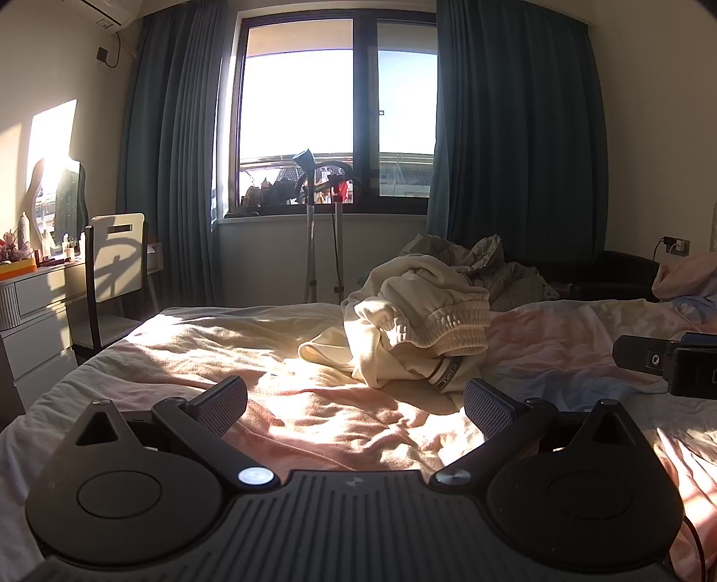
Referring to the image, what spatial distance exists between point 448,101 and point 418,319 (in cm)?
155.1

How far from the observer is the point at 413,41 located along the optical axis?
164.0 centimetres

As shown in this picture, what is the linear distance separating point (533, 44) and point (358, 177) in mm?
1469

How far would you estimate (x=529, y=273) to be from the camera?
4.398 feet

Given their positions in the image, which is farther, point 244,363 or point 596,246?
point 596,246

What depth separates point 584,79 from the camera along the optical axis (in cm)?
143.5

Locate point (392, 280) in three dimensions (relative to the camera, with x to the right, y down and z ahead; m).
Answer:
(0.062, -0.030, 0.541)

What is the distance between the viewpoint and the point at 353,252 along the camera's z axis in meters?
1.80

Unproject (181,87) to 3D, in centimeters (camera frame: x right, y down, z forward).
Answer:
(-101.0, -123.2, 147.5)

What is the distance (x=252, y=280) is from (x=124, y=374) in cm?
145.0

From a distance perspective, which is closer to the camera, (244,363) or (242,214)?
(244,363)

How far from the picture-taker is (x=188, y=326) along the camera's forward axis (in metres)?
0.58

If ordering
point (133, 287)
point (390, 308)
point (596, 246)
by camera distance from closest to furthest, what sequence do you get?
1. point (390, 308)
2. point (133, 287)
3. point (596, 246)

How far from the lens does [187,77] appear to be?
146.3 centimetres

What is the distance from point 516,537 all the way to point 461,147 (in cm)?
183.2

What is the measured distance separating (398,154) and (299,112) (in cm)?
66.1

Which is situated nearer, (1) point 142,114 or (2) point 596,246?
(1) point 142,114

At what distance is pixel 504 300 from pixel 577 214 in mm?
1022

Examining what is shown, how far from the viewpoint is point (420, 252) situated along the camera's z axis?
4.880 ft

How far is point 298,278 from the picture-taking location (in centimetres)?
181.6

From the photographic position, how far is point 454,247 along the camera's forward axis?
153.8 cm

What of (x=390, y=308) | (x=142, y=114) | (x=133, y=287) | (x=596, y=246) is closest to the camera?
(x=390, y=308)

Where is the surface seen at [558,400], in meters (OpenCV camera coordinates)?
(0.296, 0.147, 0.407)
